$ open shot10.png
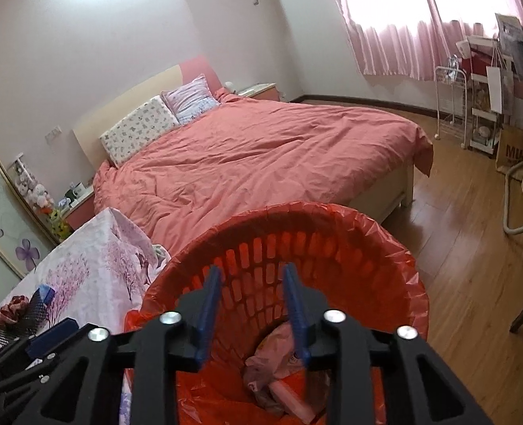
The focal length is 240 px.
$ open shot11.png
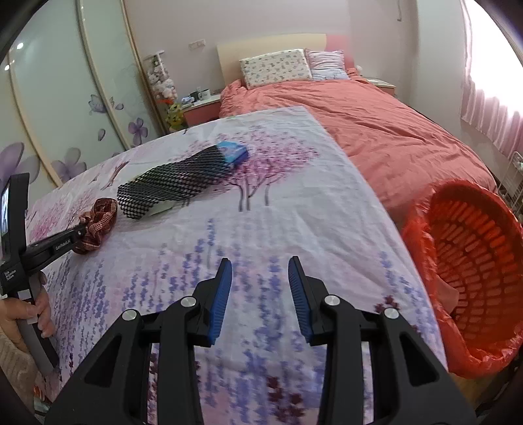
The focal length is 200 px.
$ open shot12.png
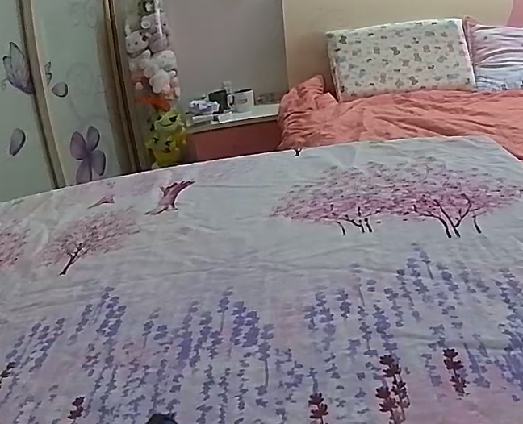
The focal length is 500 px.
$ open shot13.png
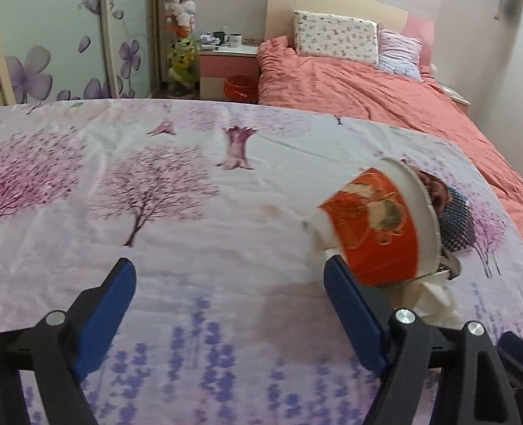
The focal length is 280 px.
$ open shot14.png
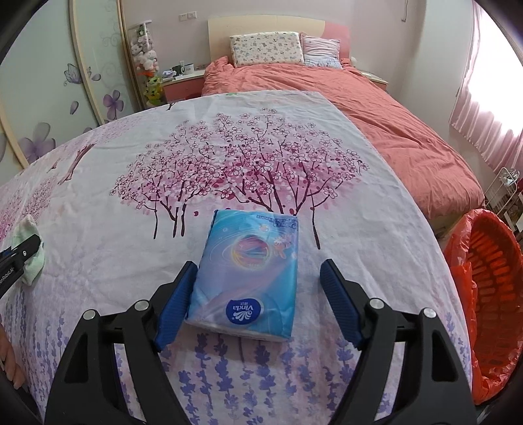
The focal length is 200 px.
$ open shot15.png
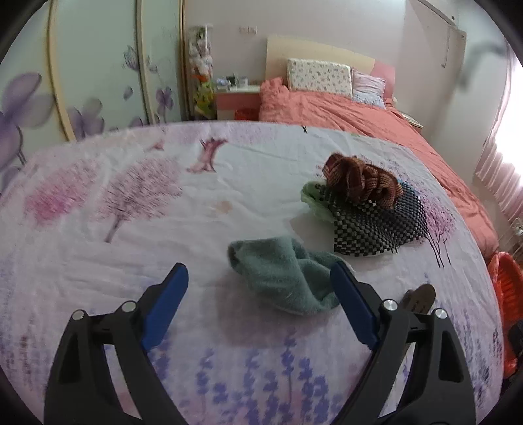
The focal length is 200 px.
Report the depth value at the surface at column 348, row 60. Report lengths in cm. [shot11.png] It's roughly 161.3 cm from the lens.
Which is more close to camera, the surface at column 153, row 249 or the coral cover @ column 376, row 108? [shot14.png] Closer: the surface at column 153, row 249
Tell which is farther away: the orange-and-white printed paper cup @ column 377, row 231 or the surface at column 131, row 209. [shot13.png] The surface at column 131, row 209, it's more distant.
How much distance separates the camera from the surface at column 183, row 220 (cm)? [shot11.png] Depth: 21.0 cm.
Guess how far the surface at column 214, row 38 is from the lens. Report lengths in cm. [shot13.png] 167.5 cm from the camera.
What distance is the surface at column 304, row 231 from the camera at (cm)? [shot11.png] Estimated at 17.5 cm.
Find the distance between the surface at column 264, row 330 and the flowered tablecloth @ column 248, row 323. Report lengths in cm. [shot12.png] Close to 1.5 cm.
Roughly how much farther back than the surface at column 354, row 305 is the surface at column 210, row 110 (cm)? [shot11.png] by 160.1 cm
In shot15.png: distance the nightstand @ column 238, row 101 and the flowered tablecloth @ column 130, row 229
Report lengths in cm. It comes to 179.5 cm.
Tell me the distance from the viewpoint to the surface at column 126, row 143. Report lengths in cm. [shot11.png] It's roughly 135.1 cm from the lens.
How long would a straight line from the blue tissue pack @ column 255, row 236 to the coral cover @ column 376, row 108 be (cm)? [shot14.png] The distance is about 125.3 cm.
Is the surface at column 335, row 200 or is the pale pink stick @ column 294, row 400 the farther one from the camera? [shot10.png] The surface at column 335, row 200 is further.
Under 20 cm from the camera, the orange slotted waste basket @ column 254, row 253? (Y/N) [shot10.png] N
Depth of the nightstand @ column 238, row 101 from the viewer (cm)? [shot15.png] It's roughly 163.5 cm from the lens.
